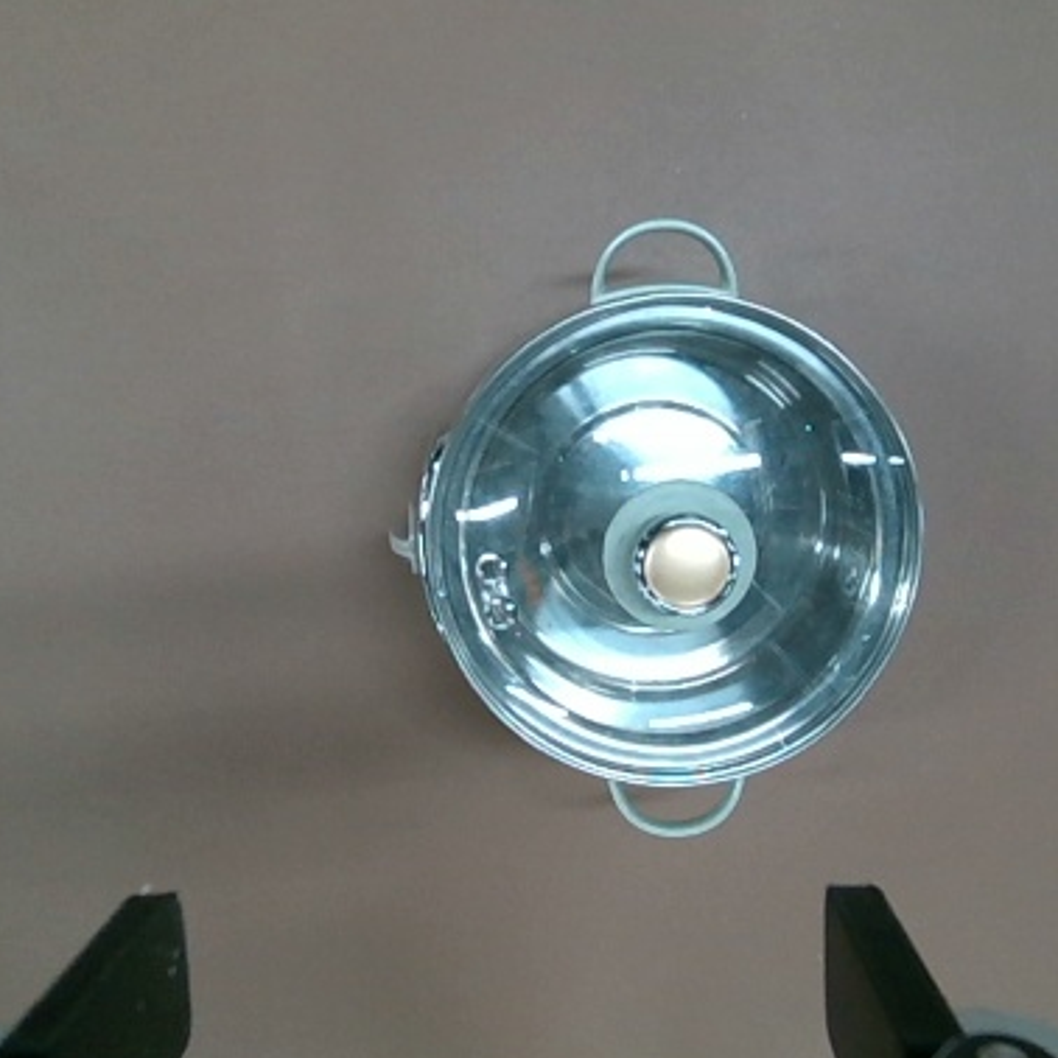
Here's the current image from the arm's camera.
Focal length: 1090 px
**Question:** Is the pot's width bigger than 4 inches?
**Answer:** Yes.

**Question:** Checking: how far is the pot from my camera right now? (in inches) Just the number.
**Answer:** 18.6

